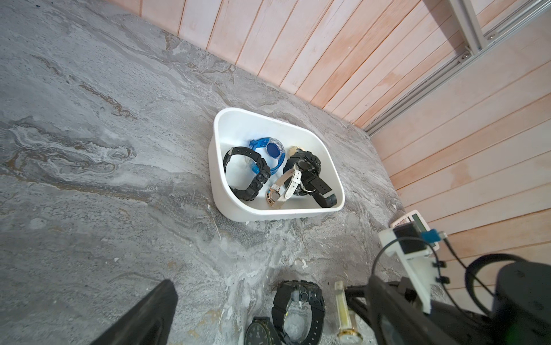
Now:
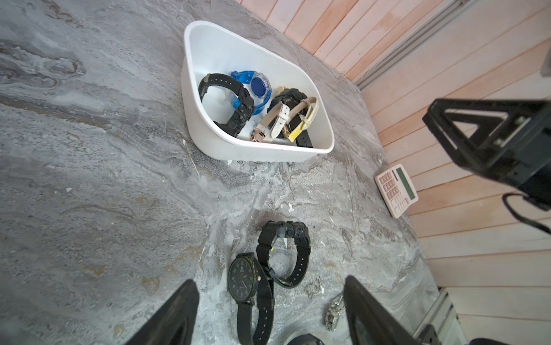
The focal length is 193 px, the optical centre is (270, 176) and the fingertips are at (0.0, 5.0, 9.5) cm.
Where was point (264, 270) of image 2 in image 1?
[279, 335]
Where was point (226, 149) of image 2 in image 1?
[245, 215]
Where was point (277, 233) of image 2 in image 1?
[291, 297]
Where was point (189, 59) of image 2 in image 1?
[217, 139]
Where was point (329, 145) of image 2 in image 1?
[339, 203]
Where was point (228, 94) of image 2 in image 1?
[247, 161]
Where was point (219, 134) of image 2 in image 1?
[240, 206]
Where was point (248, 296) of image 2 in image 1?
out of view
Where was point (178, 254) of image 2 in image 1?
[200, 317]
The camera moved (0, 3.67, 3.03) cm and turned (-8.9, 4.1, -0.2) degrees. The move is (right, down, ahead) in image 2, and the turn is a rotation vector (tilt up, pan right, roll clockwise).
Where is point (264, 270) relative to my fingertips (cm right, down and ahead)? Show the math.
Match in image 1: (279, 335)
Lens distortion: small, but non-square pixels can throw off triangulation
Depth by eye: about 21.8 cm
Right of the camera: about -0.7 cm
Down from the camera: about 9.9 cm
From the fingertips = (right, down, depth) - fingertips = (-0.7, 9.9, 21.8) - (0.0, 5.0, 9.5) = (-0.7, 4.9, 12.3) cm
Would the fingertips close on that exact spot? no
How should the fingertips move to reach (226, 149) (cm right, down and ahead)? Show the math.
Match in image 1: (245, 215)
Lens distortion: small, but non-square pixels can throw off triangulation
Depth by eye: about 21.4 cm
Right of the camera: about -4.9 cm
Down from the camera: about -2.8 cm
From the fingertips = (right, down, depth) - fingertips = (-4.9, -2.8, 21.4) - (0.0, 5.0, 9.5) = (-4.9, -7.8, 11.9) cm
Would the fingertips close on that exact spot? no
